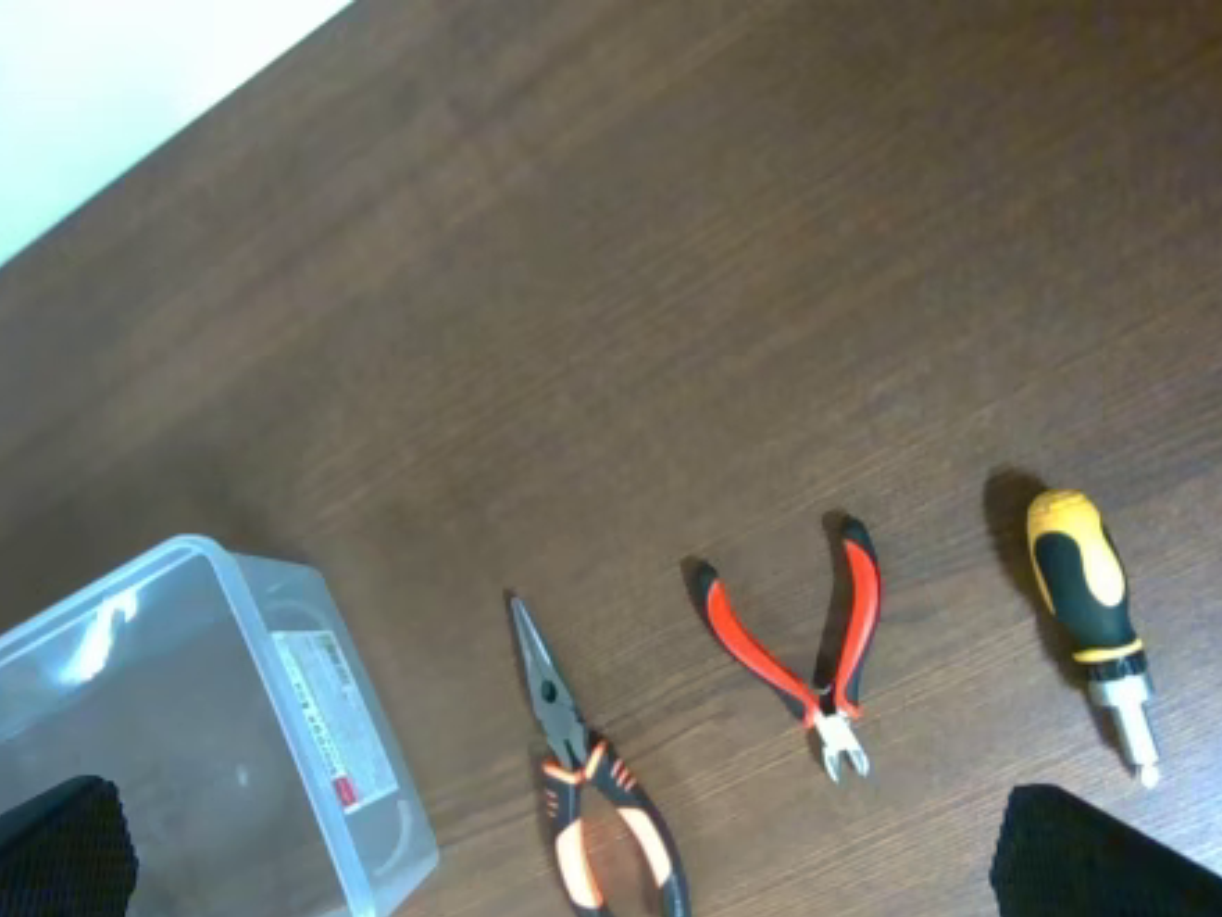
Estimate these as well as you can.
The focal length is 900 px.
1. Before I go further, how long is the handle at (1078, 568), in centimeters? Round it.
7cm.
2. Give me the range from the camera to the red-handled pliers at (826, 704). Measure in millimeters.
386mm.
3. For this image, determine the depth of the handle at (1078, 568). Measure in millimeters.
345mm.
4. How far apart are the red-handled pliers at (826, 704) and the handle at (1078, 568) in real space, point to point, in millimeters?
113mm.
